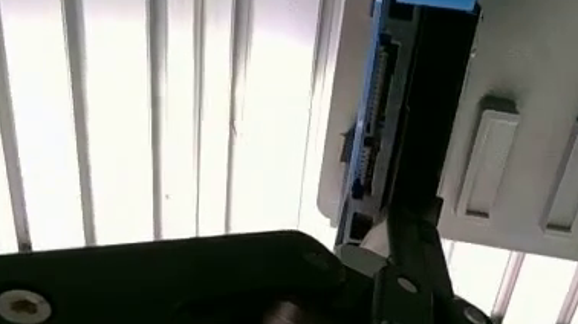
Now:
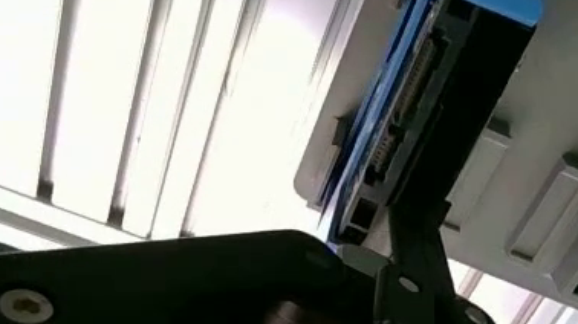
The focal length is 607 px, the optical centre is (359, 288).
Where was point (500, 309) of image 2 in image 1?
[551, 285]
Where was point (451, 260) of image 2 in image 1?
[489, 247]
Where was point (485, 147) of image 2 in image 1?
[494, 129]
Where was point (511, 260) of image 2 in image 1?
[548, 235]
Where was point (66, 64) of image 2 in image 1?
[87, 143]
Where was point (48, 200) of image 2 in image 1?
hidden
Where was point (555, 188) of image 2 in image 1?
[576, 153]
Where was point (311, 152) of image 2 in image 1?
[326, 171]
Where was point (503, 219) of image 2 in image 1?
[531, 195]
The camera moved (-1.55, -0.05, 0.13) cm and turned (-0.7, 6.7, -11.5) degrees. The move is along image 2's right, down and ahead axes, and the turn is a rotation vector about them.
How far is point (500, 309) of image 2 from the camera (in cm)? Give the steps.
In image 1: (551, 285)
Lens distortion: small
With the camera's turn undone = (551, 285) rotated by (0.7, -6.7, 11.5) degrees = (473, 308)
Disparity in x = 473 - 500 = -27 px
Pixels from centre = 473 - 359 = 114 px
Depth = (focal length × move right - pixels from centre × move ahead) / disparity = (607 × (-1.55) - 114 × 0.13) / (-27) = (-940.85 - 14.82) / (-27) = -955.67 / (-27) = 35.4 cm
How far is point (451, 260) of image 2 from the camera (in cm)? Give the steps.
In image 1: (489, 247)
Lens distortion: small
With the camera's turn undone = (489, 247) rotated by (0.7, -6.7, 11.5) degrees = (423, 260)
Disparity in x = 423 - 451 = -28 px
Pixels from centre = 423 - 359 = 64 px
Depth = (focal length × move right - pixels from centre × move ahead) / disparity = (607 × (-1.55) - 64 × 0.13) / (-28) = (-940.85 - 8.32) / (-28) = -949.17 / (-28) = 33.9 cm
